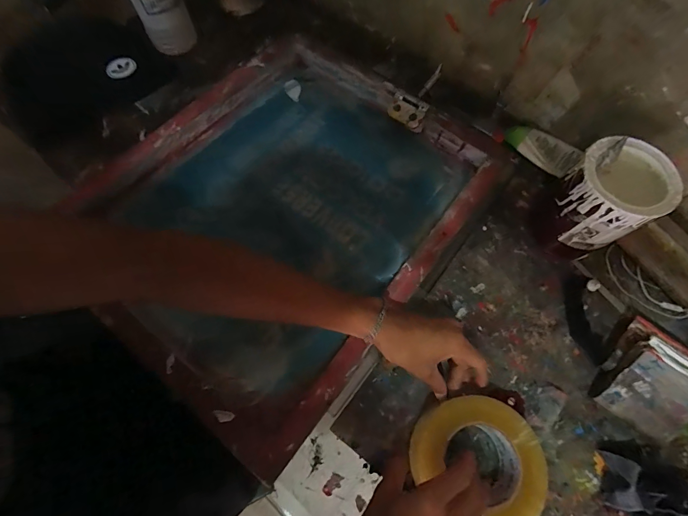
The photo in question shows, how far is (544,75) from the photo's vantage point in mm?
523

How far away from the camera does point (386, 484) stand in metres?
0.33

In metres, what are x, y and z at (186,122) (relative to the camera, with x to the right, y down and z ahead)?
(-0.249, -0.215, 0.537)

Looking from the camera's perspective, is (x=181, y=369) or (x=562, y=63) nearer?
(x=181, y=369)

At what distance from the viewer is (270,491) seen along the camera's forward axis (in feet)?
2.98

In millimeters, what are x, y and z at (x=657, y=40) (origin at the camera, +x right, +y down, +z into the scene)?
(376, -261, 408)

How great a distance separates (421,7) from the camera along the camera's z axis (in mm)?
568

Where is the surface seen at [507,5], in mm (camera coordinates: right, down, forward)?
(236, -364, 490)

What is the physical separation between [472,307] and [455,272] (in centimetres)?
5.4

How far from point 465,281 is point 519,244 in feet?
0.35

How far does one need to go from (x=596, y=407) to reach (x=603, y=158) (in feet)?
1.02

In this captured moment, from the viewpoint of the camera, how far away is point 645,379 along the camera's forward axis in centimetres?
39.9

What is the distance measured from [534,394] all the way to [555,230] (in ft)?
0.75

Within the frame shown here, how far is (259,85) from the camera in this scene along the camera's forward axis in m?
0.60

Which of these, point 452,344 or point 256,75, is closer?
point 452,344

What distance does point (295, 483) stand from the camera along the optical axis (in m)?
0.39

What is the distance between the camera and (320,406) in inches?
15.19

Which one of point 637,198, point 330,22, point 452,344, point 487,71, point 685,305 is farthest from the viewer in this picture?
point 330,22

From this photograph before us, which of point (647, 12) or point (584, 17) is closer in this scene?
point (647, 12)

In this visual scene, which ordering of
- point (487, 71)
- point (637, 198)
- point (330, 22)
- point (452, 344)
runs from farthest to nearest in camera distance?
point (330, 22), point (487, 71), point (637, 198), point (452, 344)

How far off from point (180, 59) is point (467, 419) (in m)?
0.78

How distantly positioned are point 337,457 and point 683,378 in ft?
1.34

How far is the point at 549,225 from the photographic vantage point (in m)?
0.49
